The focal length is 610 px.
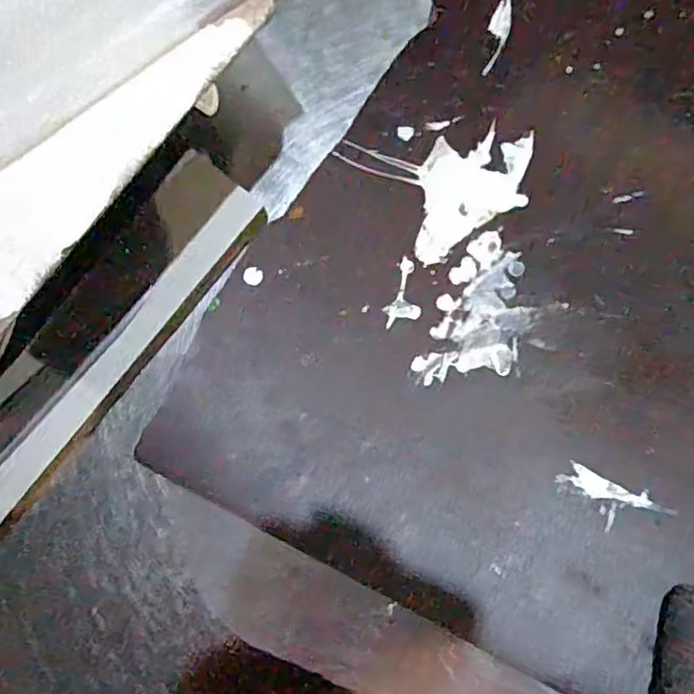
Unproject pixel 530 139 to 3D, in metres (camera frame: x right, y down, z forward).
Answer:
(0.105, -0.117, 0.363)

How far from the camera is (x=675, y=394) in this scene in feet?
1.040

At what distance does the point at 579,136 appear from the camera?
36.2 cm

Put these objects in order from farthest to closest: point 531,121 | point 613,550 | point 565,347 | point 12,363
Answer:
point 12,363
point 531,121
point 565,347
point 613,550

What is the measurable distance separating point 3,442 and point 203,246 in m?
0.202

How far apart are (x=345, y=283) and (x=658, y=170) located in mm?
186

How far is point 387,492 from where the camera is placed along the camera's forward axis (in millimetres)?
309

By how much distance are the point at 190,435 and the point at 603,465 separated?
212 millimetres

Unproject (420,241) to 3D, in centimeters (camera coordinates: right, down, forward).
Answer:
(4.0, -5.7, 34.5)

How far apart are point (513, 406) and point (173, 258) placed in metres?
0.268

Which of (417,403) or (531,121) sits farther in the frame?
(531,121)

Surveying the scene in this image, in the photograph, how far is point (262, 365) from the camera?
32.3cm

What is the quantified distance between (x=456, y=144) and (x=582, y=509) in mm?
213

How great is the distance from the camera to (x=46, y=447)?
42.7cm

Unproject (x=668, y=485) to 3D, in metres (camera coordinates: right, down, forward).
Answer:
(0.158, 0.069, 0.298)

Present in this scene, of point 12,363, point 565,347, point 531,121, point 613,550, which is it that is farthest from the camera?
point 12,363

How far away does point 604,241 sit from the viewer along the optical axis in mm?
344

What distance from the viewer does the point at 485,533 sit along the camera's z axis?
297mm

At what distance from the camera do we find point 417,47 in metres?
0.381

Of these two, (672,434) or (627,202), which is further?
(627,202)

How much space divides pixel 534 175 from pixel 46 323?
0.330m

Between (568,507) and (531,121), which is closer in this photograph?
(568,507)

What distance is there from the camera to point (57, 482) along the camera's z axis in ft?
1.422
